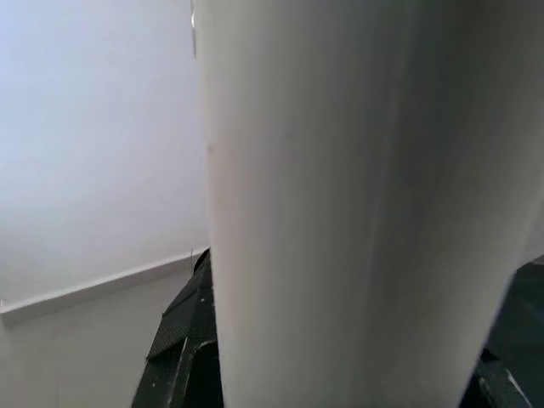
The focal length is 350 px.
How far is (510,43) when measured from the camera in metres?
0.03

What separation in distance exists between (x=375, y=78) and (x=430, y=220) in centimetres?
1.8

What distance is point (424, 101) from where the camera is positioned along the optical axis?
0.04 meters

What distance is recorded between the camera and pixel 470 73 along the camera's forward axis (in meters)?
0.04

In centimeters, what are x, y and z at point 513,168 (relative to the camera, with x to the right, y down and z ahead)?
(2.7, -0.4, 3.9)

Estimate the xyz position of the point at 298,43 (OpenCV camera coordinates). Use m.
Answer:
(0.003, -0.017, 0.036)

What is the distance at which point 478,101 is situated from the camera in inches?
1.42

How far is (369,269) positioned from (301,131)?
0.063ft

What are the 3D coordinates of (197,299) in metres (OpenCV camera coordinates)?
(-0.016, 0.021, 0.071)

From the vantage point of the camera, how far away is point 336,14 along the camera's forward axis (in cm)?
3.5

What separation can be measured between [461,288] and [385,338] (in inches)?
0.48

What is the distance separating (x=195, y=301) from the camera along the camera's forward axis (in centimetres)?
7.1

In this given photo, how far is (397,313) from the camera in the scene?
0.147ft

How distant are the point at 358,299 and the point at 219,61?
0.03 meters

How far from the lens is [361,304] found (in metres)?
0.04

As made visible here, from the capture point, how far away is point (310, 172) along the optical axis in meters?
0.04
